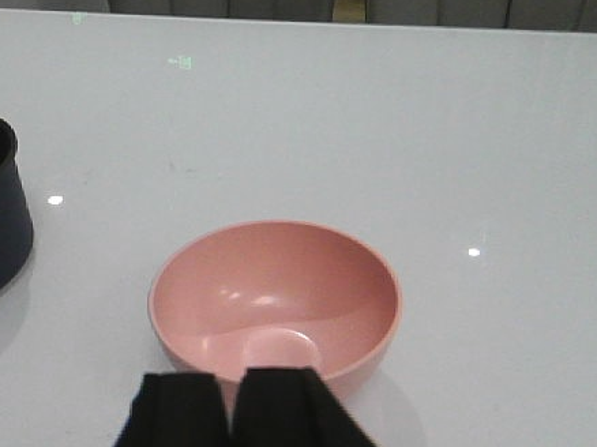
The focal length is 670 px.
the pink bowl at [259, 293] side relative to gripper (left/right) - right
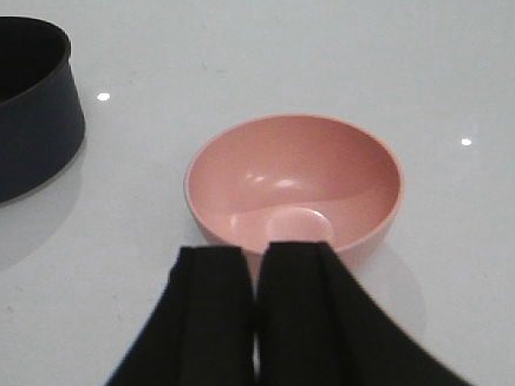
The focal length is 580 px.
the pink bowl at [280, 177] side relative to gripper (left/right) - right
